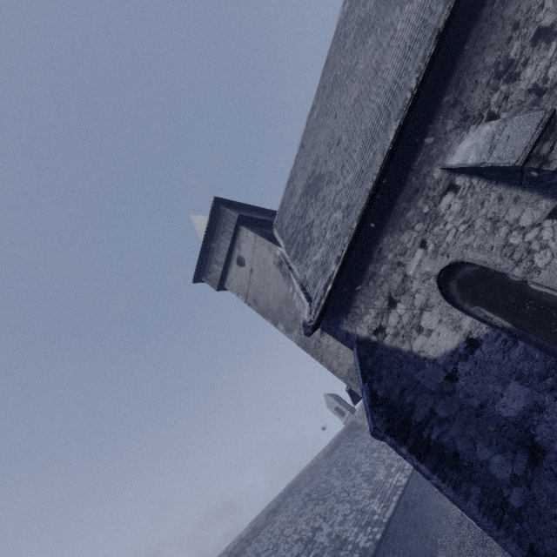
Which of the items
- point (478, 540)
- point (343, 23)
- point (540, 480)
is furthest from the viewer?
point (478, 540)

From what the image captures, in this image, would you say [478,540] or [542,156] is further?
[478,540]

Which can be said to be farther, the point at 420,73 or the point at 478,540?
the point at 478,540

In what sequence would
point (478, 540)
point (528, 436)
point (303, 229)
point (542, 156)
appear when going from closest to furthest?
point (542, 156) → point (528, 436) → point (303, 229) → point (478, 540)

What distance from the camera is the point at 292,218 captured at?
34.8 ft

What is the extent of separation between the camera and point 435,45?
15.2 ft

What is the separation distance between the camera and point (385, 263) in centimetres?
589

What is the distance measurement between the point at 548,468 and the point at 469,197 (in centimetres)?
452

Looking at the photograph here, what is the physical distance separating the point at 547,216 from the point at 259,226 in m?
10.6

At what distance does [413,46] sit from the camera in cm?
552

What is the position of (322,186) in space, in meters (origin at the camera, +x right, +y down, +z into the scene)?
(1.34, -2.79, 8.47)

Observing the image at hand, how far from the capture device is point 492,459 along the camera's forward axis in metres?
4.53

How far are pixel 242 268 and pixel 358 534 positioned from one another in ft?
52.5

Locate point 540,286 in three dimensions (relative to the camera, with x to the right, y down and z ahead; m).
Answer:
(4.33, 0.14, 4.61)

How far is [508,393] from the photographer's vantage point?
4.68m

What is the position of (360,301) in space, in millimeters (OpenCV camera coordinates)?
(1857, 521, 6289)

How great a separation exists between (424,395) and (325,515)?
1784cm

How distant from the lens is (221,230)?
42.6 feet

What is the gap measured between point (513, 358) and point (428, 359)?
1289 mm

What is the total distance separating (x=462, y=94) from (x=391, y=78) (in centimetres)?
180

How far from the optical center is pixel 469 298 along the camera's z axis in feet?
17.2

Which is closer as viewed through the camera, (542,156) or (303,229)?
(542,156)

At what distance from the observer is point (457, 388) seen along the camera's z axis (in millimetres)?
5164
